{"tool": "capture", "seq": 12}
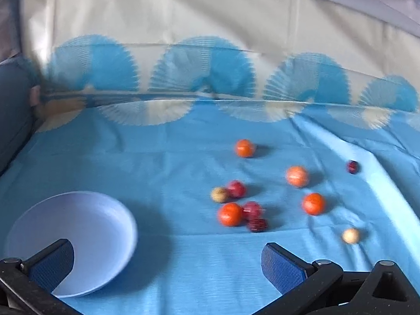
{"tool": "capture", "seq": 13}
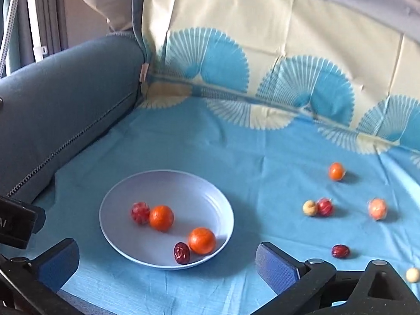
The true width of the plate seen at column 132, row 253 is 0.20 m.
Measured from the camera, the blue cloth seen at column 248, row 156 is 0.59 m away.
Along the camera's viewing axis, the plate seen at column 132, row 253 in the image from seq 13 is 0.38 m out.
